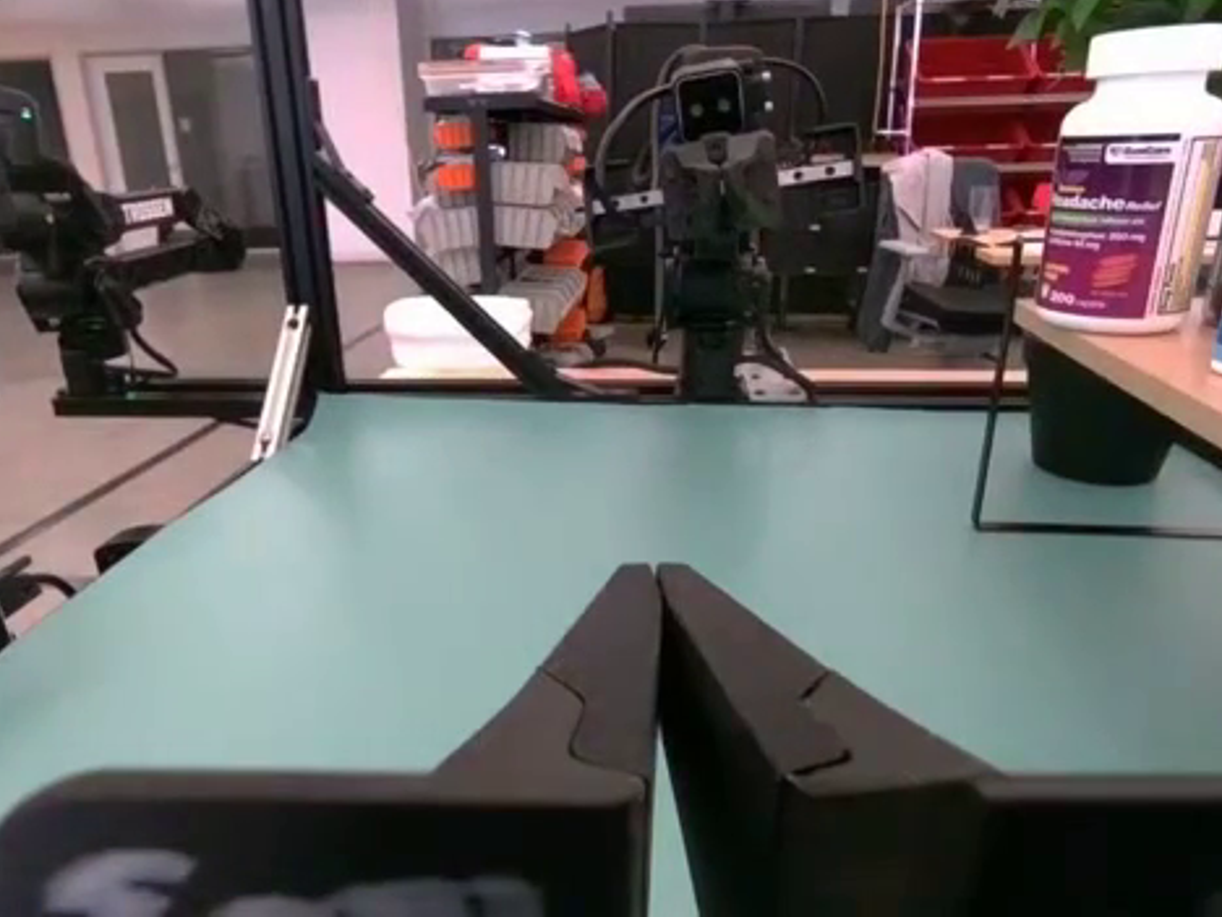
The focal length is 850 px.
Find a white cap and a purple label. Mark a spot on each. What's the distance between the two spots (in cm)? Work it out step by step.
White cap: pixel (1165, 50), depth ≈ 35.4 cm
Purple label: pixel (1118, 171), depth ≈ 36.5 cm
Offset in the image plane ≈ 4.9 cm
Depth offset = 36.5 − 35.4 = 1.1 cm
Straight-line distance = √(offset in the image plane² + depth offset²) = √(4.9² + 1.1²) = 5.0 cm
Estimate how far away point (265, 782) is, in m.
0.035
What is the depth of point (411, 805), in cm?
3.4
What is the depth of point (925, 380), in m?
0.774
